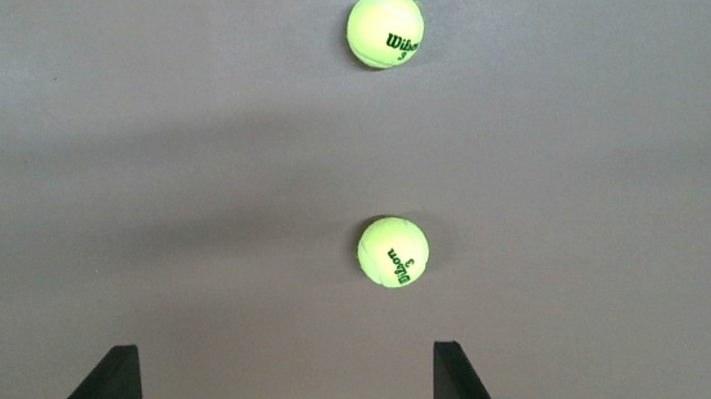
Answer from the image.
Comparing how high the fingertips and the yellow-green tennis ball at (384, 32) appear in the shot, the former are lower.
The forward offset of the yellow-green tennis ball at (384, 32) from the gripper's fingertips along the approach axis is 11 inches.
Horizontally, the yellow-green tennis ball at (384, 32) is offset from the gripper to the right.
